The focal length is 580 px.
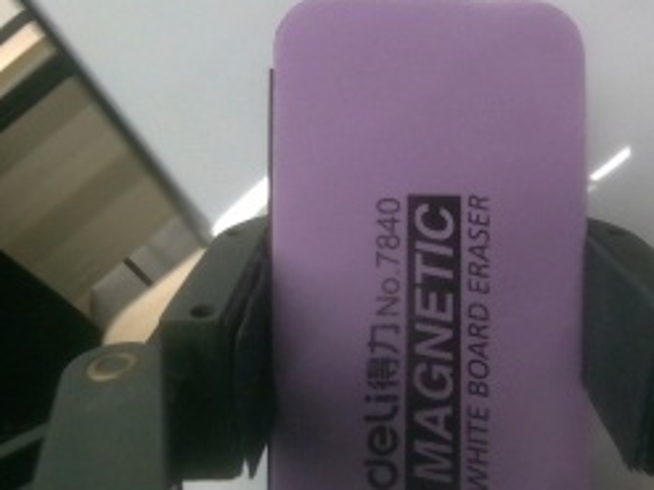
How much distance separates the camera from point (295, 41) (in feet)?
0.276

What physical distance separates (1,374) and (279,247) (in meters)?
1.341

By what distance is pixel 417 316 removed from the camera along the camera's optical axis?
84mm

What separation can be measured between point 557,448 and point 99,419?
2.47 inches

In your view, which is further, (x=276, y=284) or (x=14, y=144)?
(x=14, y=144)

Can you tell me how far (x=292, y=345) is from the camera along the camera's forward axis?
8.7 centimetres

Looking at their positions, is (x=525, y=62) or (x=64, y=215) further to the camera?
(x=64, y=215)

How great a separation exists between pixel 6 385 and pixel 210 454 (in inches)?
53.61

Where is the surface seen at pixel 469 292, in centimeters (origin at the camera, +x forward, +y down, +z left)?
(8.3, 0.7, -2.1)

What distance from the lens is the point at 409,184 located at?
8.3 centimetres

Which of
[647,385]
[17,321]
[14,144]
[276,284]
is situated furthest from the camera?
[14,144]

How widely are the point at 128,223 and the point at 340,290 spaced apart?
1614 millimetres

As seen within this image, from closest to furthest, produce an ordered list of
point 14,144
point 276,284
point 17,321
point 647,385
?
point 647,385, point 276,284, point 17,321, point 14,144

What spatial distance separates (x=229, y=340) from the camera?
72 millimetres

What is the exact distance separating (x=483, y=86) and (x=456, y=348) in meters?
0.039

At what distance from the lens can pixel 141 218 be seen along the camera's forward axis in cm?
160.8

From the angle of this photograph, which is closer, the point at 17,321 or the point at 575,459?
the point at 575,459

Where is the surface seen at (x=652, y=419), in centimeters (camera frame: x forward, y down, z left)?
(6.6, 2.1, -3.9)

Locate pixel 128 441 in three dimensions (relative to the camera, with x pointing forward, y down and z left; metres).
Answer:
(0.058, 0.019, 0.019)

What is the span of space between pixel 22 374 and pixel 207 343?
1350 millimetres

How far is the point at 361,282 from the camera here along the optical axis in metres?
0.085

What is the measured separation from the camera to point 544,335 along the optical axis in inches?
3.31

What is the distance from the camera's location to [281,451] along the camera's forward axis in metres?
0.089
